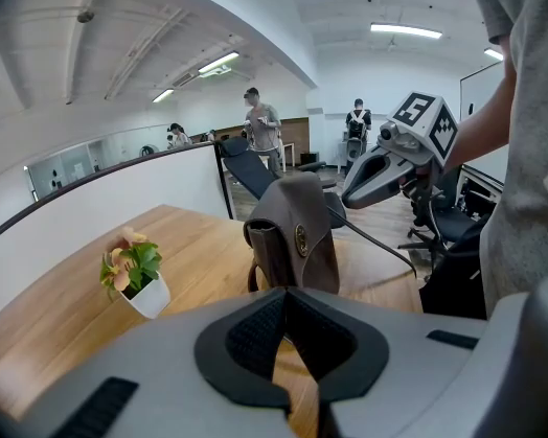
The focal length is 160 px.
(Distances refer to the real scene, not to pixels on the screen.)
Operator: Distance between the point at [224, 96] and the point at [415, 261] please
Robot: Approx. 6.11 metres
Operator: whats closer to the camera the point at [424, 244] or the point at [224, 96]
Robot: The point at [424, 244]
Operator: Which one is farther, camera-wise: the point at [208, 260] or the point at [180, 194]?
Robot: The point at [180, 194]
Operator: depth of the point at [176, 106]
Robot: Approx. 5.11 metres
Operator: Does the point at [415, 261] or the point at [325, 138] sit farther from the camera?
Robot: The point at [325, 138]
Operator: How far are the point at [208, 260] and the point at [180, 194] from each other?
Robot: Approx. 0.66 metres
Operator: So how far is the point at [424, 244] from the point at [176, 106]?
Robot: Approx. 8.39 metres
